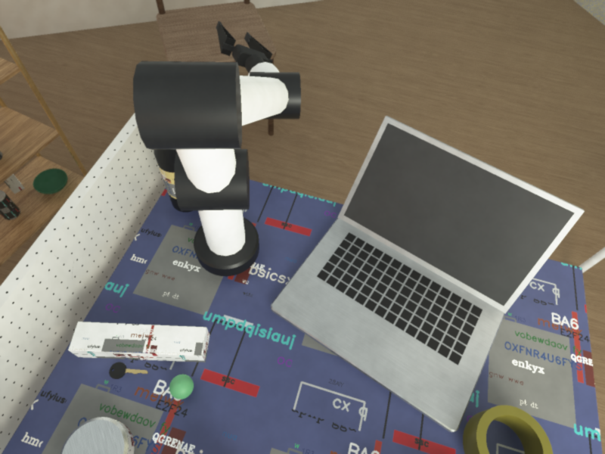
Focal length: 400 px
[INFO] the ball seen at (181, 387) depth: 57.1 cm.
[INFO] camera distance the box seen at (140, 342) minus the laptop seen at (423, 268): -12.5 cm.
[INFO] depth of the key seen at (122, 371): 60.7 cm.
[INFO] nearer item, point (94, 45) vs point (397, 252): Point (397, 252).
